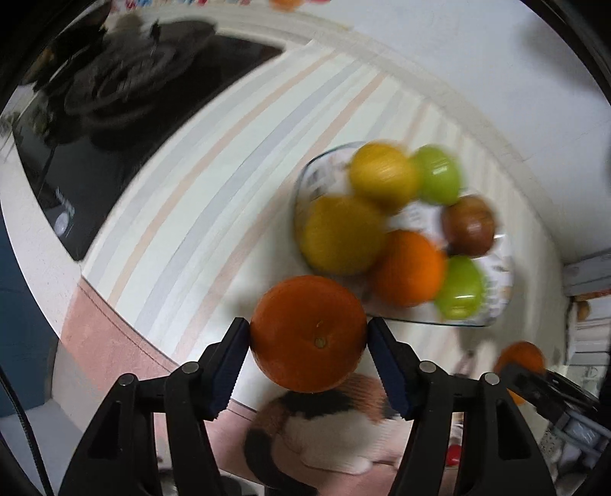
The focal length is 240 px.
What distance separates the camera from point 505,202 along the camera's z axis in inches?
11.51

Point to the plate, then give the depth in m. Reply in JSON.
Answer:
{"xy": [500, 301], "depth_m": 0.252}

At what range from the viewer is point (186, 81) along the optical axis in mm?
227

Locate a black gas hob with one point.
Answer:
[115, 115]

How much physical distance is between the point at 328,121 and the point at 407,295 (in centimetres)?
21.8

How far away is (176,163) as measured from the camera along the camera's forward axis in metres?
0.208

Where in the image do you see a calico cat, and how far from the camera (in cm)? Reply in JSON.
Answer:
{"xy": [317, 435], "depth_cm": 18.3}

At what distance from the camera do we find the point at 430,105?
11.78 inches

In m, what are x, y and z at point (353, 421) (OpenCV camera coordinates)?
(0.046, 0.163, 0.192)

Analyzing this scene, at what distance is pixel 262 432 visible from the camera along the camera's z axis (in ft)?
0.577

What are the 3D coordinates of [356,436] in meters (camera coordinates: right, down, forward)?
(0.051, 0.184, 0.188)

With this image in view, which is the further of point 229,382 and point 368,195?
point 368,195

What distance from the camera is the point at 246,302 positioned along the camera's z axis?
0.650 ft

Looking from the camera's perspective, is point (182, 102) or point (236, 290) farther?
point (182, 102)

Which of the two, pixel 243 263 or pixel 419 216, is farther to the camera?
pixel 419 216

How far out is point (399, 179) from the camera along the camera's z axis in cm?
18.0

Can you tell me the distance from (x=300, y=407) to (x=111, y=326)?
205 mm

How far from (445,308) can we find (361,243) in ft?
0.359

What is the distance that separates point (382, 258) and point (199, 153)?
212 mm

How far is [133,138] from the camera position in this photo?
20.2cm
